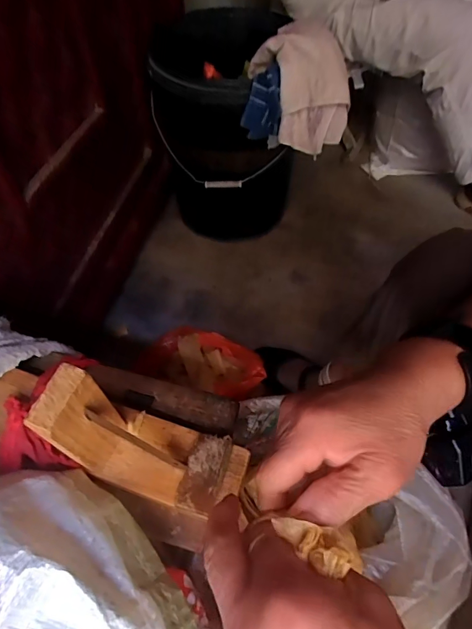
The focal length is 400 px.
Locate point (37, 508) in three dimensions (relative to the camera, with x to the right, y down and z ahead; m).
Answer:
(-0.132, 0.130, 0.269)

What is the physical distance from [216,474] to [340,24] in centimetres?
92.8

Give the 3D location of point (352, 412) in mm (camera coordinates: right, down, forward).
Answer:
(63, 53, 219)

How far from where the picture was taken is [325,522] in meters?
0.20

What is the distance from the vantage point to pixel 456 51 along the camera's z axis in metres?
0.81

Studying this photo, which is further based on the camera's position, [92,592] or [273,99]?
[273,99]

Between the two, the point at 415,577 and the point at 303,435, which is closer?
the point at 303,435

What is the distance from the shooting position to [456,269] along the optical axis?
354 millimetres

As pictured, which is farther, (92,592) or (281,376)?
(281,376)

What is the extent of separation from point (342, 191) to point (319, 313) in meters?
0.41

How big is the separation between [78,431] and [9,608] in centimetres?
9.8

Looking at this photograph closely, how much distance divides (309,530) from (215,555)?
0.05 meters

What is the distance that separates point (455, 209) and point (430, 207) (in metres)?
0.06

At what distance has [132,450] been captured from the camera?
324mm

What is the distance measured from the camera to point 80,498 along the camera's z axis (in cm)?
28.1

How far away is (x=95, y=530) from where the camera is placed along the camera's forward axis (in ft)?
0.88

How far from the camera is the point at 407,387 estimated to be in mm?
236

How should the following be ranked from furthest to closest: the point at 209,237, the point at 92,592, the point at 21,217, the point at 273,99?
the point at 209,237
the point at 273,99
the point at 21,217
the point at 92,592

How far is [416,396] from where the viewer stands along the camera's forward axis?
0.772 ft

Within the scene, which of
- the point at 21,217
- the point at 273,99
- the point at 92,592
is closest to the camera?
the point at 92,592

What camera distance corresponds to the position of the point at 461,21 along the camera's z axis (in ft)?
2.63

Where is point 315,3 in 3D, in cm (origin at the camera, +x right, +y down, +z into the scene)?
(17.7, -69.0, 89.3)
